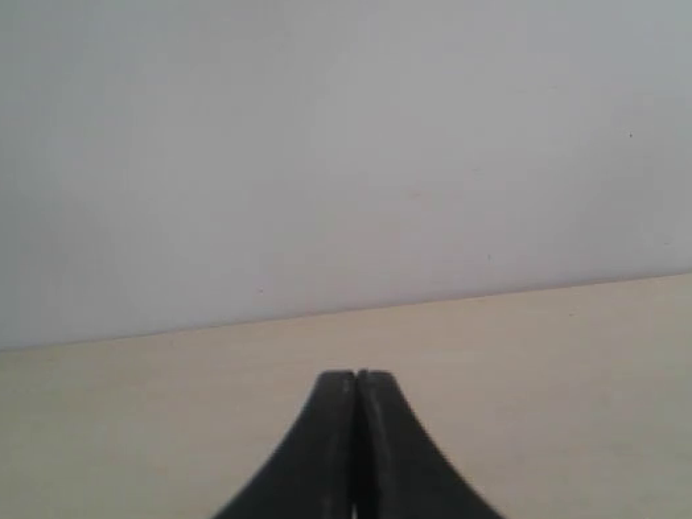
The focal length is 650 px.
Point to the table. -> column 596, row 382
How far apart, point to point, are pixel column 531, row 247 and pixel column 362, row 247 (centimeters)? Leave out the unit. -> 19
